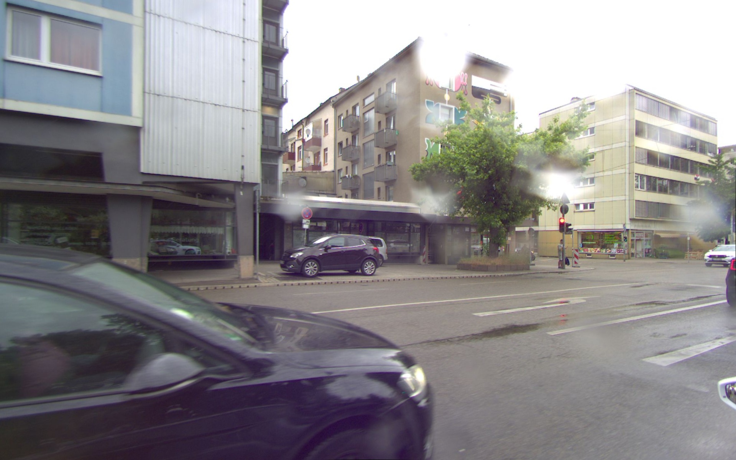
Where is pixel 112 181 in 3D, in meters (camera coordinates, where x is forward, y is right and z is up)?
(10.92, -7.49, 1.44)

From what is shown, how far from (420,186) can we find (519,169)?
411 inches

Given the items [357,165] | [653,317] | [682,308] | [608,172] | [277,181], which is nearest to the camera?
[653,317]

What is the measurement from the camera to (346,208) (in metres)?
22.1

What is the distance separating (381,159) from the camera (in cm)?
3201

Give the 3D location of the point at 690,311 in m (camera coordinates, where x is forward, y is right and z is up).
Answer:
(7.64, 6.48, -1.54)

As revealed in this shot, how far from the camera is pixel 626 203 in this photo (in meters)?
43.4

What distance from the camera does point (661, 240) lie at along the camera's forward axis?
1896 inches

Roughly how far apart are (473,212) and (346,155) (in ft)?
53.3

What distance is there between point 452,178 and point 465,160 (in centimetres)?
207

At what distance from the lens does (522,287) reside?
36.2ft

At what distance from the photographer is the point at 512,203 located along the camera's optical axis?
20557 mm

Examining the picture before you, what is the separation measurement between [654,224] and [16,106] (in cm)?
5830

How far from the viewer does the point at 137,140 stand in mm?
11572

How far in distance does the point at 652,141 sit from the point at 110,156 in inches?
2173

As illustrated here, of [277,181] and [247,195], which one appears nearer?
[247,195]

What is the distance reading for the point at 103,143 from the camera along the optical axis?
11205 millimetres

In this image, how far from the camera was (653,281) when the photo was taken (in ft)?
41.5

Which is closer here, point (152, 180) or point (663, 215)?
point (152, 180)

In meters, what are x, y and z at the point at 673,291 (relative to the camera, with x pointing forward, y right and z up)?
(10.12, 8.11, -1.52)

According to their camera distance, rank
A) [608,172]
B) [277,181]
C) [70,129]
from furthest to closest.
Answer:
[608,172] > [277,181] > [70,129]

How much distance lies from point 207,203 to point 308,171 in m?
24.2

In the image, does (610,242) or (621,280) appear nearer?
(621,280)
